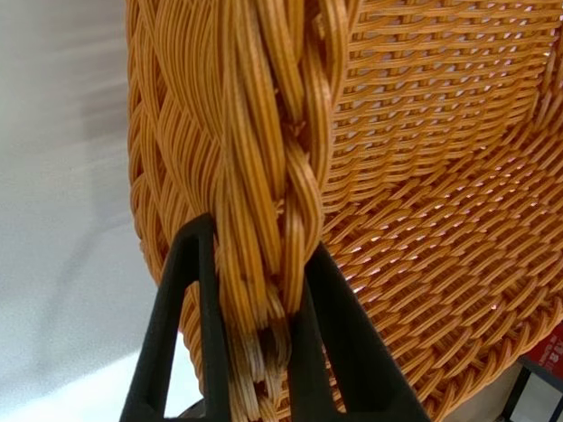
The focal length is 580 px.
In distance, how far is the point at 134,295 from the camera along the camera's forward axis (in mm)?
246

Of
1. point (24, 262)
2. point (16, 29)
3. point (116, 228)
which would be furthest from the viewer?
point (116, 228)

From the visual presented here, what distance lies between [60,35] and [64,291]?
3.80 inches

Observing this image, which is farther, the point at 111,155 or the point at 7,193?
the point at 111,155

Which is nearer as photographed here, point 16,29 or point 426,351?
point 16,29

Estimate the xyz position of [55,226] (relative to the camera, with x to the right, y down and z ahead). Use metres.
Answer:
(-0.082, 0.005, 0.203)

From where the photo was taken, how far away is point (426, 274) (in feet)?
0.800

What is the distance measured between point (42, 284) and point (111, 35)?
0.306ft

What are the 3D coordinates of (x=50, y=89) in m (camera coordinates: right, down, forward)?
(-0.074, -0.039, 0.181)

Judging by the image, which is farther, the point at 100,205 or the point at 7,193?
the point at 100,205

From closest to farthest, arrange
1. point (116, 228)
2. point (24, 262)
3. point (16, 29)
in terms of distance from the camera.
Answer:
point (16, 29)
point (24, 262)
point (116, 228)

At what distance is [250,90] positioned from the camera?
0.088 m

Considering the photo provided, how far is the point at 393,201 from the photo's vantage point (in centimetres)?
27.0

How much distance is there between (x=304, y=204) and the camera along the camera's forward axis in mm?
96

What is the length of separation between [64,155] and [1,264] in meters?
0.045

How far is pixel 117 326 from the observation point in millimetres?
246

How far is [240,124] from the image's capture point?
90mm

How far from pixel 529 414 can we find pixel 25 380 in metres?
4.143

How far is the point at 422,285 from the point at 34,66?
0.163 meters

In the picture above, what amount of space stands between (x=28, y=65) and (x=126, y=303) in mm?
111

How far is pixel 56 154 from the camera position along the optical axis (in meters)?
0.191

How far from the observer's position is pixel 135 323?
0.253m

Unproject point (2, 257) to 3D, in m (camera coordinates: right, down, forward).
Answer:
(-0.098, 0.016, 0.193)
